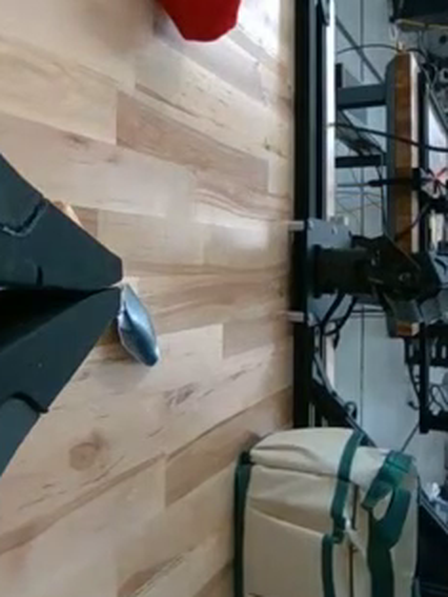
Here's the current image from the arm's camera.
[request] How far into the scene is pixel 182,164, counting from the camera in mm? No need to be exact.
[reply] around 494 millimetres
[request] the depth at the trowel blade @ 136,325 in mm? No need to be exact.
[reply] around 413 millimetres
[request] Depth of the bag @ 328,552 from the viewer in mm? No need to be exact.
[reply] around 557 millimetres
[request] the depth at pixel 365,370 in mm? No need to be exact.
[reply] around 2917 millimetres
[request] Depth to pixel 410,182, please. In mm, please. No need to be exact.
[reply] around 1447 millimetres
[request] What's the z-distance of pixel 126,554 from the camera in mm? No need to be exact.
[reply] around 445 millimetres
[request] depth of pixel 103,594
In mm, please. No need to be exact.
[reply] around 420 millimetres
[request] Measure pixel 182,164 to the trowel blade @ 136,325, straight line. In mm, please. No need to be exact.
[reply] around 152 millimetres
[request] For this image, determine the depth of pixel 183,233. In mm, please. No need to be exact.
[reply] around 503 millimetres
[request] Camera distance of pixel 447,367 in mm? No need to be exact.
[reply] around 2763 millimetres
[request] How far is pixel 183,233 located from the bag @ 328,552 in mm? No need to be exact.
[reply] around 300 millimetres
